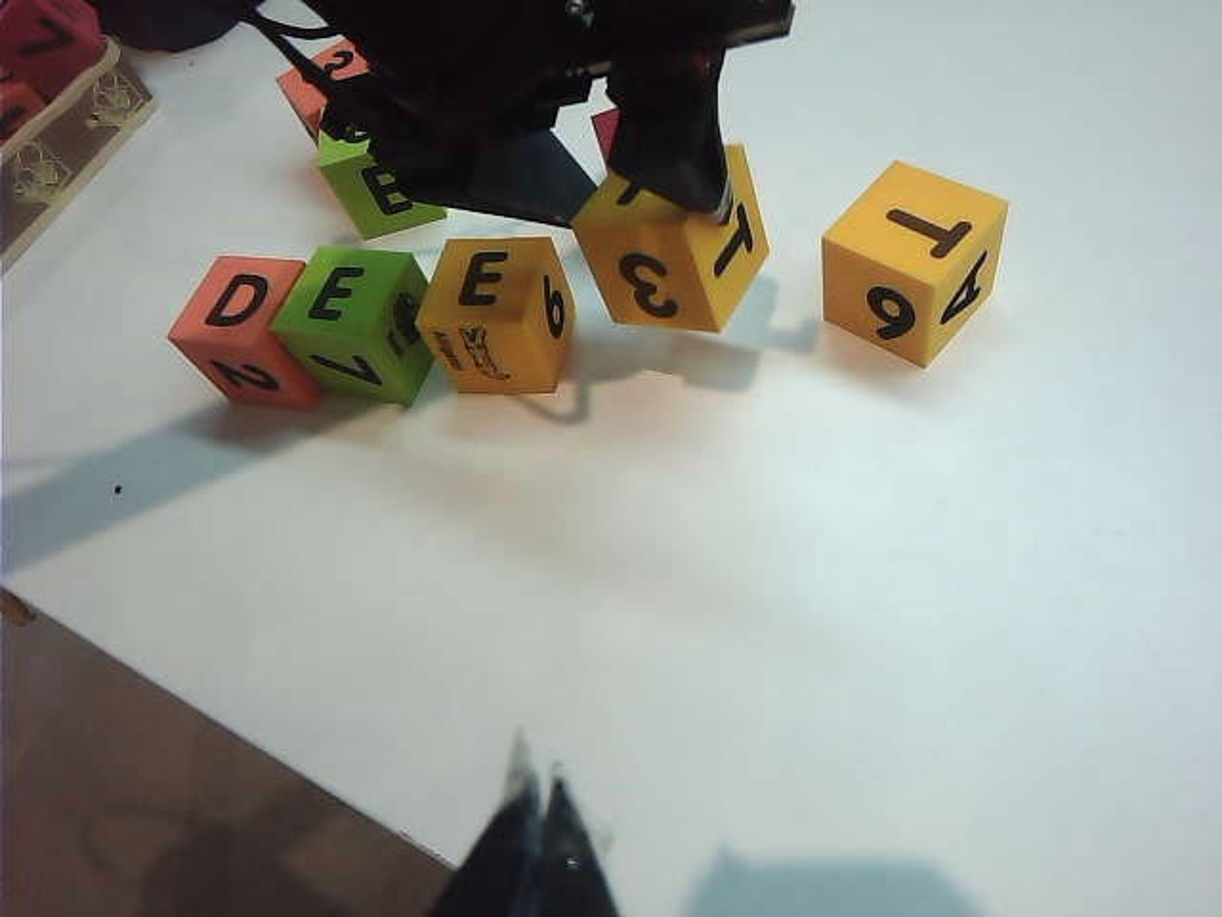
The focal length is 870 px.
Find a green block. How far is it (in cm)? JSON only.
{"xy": [346, 319], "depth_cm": 37.7}
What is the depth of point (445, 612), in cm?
34.8
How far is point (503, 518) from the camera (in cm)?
36.6
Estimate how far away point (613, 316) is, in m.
0.35
